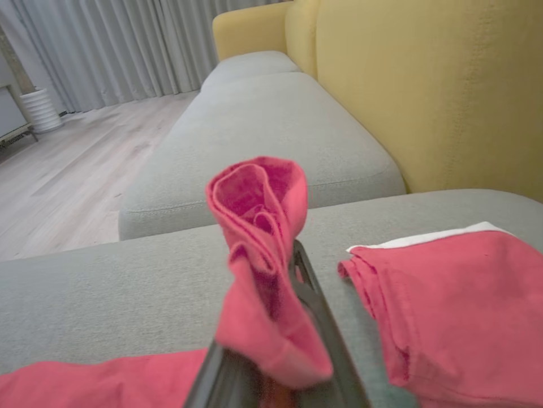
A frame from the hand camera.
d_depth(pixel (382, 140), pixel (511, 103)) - 251 mm
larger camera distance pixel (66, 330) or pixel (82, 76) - pixel (82, 76)
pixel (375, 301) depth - 173 mm
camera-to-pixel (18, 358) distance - 214 mm
